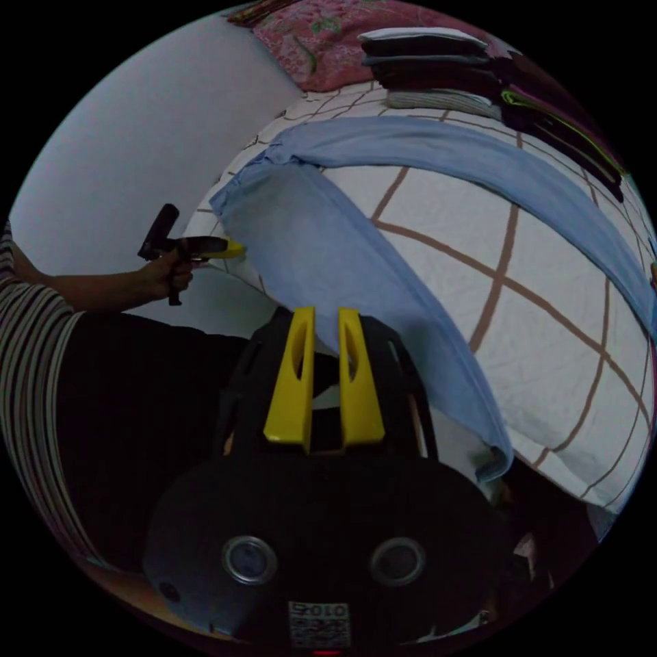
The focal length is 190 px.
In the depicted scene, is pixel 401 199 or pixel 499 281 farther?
pixel 401 199

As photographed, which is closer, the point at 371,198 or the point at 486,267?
the point at 486,267

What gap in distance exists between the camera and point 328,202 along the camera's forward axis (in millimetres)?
347

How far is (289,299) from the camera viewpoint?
372mm

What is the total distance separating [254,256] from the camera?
43.1 cm

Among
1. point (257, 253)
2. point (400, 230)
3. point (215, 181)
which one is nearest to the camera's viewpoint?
point (400, 230)

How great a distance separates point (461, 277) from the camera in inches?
8.91

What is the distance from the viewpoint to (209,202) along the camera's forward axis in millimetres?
636

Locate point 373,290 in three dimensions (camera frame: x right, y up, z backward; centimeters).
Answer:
(6.5, 6.9, -28.1)

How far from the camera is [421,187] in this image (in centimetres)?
26.9

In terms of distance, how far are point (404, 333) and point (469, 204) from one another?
0.840 feet

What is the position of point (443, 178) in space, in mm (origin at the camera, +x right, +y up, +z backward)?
(213, 296, -251)

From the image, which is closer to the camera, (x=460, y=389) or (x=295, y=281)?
(x=460, y=389)

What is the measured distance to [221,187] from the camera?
0.64 meters

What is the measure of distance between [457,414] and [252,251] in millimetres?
537

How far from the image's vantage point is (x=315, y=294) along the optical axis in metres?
0.33

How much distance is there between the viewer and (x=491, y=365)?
192 millimetres

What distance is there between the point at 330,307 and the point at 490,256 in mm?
263

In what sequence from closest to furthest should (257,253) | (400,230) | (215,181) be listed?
(400,230)
(257,253)
(215,181)

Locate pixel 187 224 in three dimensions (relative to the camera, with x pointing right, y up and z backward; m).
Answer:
(-0.713, 0.558, -0.708)

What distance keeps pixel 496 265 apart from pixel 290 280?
0.36m

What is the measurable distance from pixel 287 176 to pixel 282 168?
2.91 inches

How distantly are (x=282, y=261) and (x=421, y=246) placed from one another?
0.27 metres
